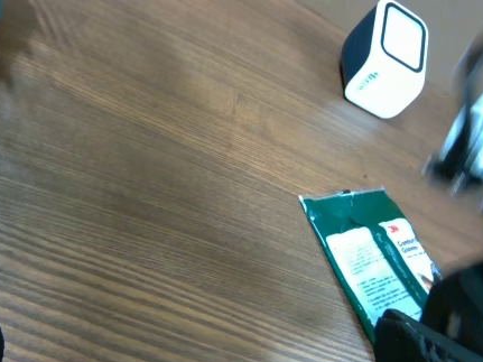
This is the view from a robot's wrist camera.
The gap from the gripper tips to the packet is around 29.8 cm.
